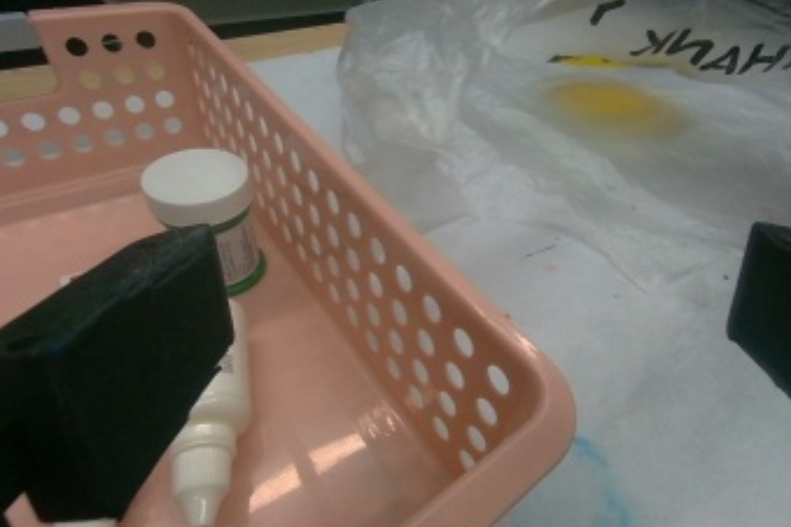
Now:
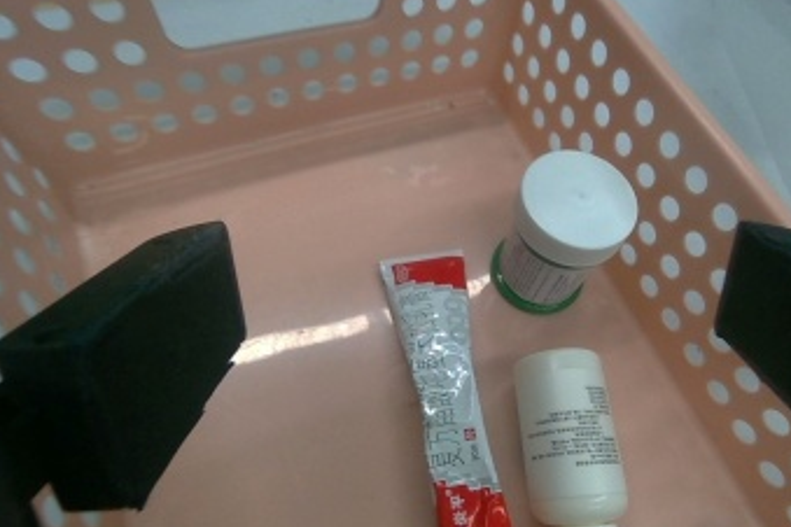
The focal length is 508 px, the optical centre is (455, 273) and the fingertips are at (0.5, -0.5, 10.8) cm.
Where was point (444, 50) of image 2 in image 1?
[142, 118]
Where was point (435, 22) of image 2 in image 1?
[121, 93]
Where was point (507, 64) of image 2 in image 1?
[204, 125]
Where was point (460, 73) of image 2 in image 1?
[169, 139]
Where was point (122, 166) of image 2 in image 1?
out of view
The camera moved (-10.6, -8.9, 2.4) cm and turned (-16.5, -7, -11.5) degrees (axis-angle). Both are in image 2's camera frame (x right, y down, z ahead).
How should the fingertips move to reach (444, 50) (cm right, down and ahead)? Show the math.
Match in image 1: (142, 118)
Lens distortion: small
Corrected for the turn = (142, 118) rotated by (16.5, 7, 11.5) degrees = (235, -107)
Shift in x = 235 − 444 = -209 px
Pixels from centre = 235 − 455 = -220 px
Depth = (focal length × move right − pixels from centre × move ahead) ÷ shift = (508 × (-10.6) − (-220) × 2.4) ÷ (-209) = (-5384.8 − (-528)) ÷ (-209) = -4856.8 ÷ (-209) = 23.2 cm
Right of the camera = (x − centre x) × depth ÷ focal length = (444 − 455) × 23.2 ÷ 508 = -0.5 cm
Down from the camera = (y − centre y) × depth ÷ focal length = (50 − 273) × 23.2 ÷ 508 = -10.2 cm
Offset = (right, down, depth) − fingertips = (-0.5, -10.2, 23.2) − (0.5, -0.5, 10.8) = (-1.0, -9.7, 12.4) cm
If I closed now, would that point be between the fingertips? no
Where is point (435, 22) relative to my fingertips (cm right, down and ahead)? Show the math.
Match in image 1: (121, 93)
Lens distortion: small
Corrected for the turn = (121, 93) rotated by (16.5, 7, 11.5) degrees = (215, -143)
Shift in x = 215 − 435 = -220 px
Pixels from centre = 215 − 455 = -240 px
Depth = (focal length × move right − pixels from centre × move ahead) ÷ shift = (508 × (-10.6) − (-240) × 2.4) ÷ (-220) = (-5384.8 − (-576)) ÷ (-220) = -4808.8 ÷ (-220) = 21.9 cm
Right of the camera = (x − centre x) × depth ÷ focal length = (435 − 455) × 21.9 ÷ 508 = -0.9 cm
Down from the camera = (y − centre y) × depth ÷ focal length = (22 − 273) × 21.9 ÷ 508 = -10.8 cm
Offset = (right, down, depth) − fingertips = (-0.9, -10.8, 21.9) − (0.5, -0.5, 10.8) = (-1.4, -10.3, 11.1) cm
If I closed now, would that point be between the fingertips? no
